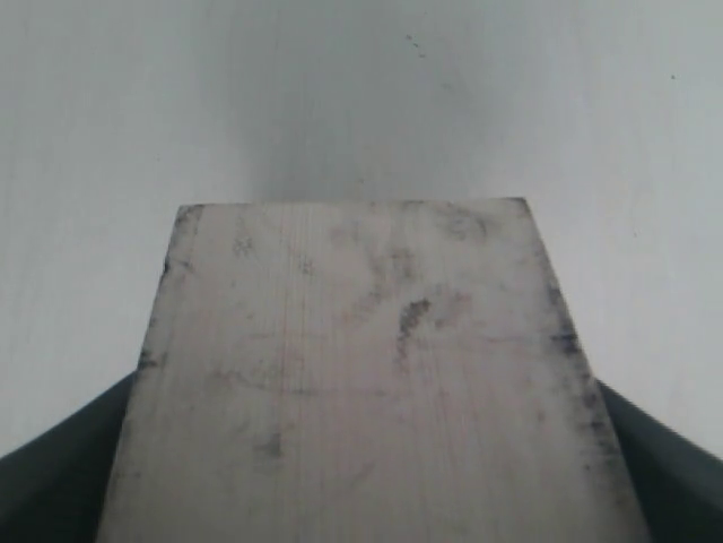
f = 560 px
<question>How do the surface at (36, 482) and the surface at (58, 130) compare, which is closer to the camera? Reply in plain English.</question>
<answer>The surface at (36, 482) is closest.</answer>
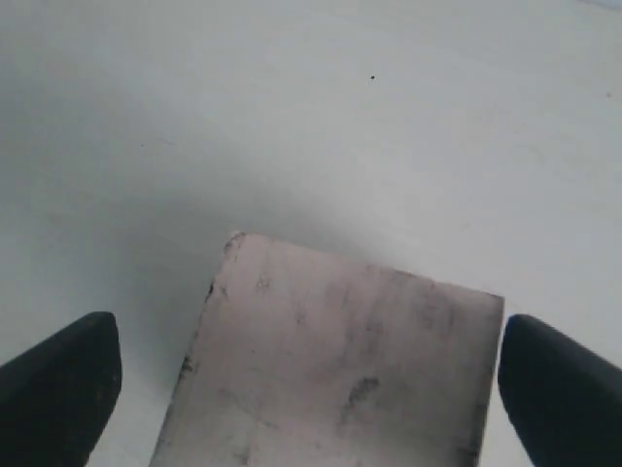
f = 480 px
<question>How do the surface at (590, 281) and the surface at (226, 148) compare, which is closer to the camera? Reply in plain English.</question>
<answer>The surface at (590, 281) is closest.</answer>
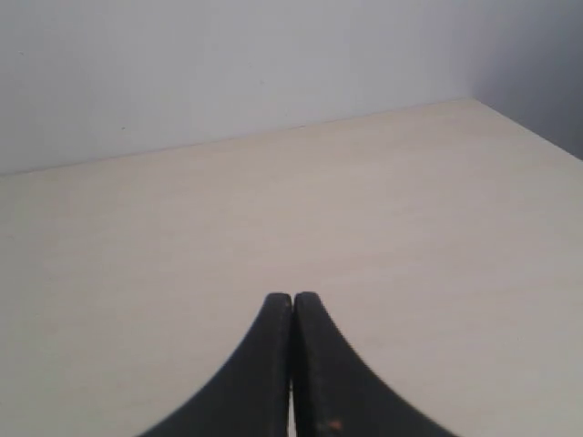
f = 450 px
<question>How do the surface at (404, 86) and the surface at (377, 172) compare, which is closer to the camera? Reply in plain English.</question>
<answer>The surface at (377, 172) is closest.</answer>
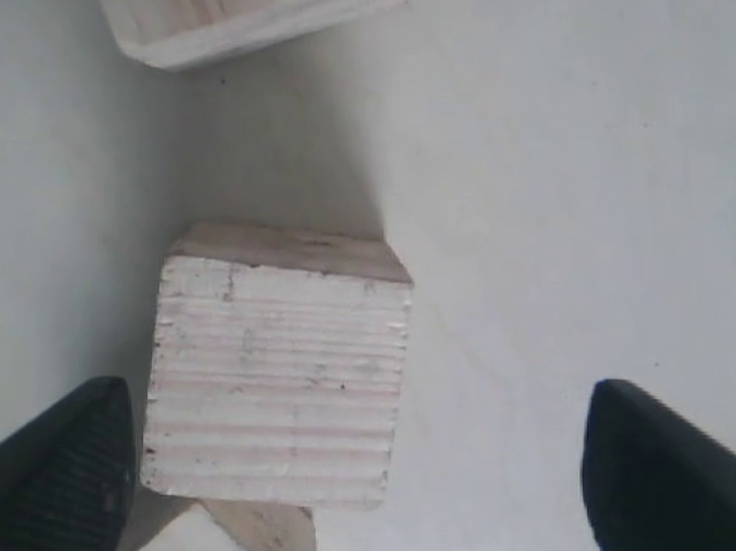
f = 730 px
<question>How do the surface at (480, 545) and the surface at (328, 137) compare, which is closer to the camera? Reply in plain English.</question>
<answer>The surface at (328, 137) is closest.</answer>
